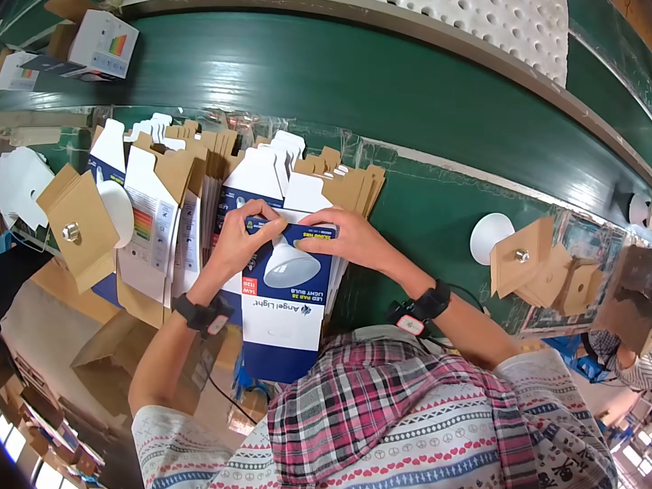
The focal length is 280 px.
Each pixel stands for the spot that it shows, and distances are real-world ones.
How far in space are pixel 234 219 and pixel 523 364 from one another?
410 millimetres

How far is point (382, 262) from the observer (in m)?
0.356

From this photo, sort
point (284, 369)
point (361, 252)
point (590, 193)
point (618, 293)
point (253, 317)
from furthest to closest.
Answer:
point (618, 293) → point (590, 193) → point (284, 369) → point (253, 317) → point (361, 252)

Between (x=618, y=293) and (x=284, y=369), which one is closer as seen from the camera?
(x=284, y=369)

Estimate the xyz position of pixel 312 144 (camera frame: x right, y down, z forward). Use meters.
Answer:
(-0.027, -0.174, 0.467)

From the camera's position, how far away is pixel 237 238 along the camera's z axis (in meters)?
0.349

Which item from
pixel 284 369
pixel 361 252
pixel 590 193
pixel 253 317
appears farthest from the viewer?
pixel 590 193

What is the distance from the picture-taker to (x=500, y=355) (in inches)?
11.81

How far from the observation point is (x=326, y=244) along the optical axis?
354 mm

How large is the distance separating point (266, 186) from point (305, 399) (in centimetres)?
34.1

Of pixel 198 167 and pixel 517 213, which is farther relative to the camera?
pixel 517 213

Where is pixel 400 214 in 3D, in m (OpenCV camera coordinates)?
(0.140, -0.057, 0.513)

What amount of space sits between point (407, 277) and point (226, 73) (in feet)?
1.555

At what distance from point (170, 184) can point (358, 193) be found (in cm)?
31.1

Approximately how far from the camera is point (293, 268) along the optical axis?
0.377 m

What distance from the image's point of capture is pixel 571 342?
39.31 inches

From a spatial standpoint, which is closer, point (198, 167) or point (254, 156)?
point (198, 167)

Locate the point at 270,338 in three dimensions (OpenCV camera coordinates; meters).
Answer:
(-0.089, 0.145, 0.409)

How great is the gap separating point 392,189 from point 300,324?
0.290 meters

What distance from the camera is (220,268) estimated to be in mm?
348

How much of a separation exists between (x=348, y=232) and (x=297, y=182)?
0.506 feet

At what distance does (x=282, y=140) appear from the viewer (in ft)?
1.487

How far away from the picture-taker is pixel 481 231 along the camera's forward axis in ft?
1.642
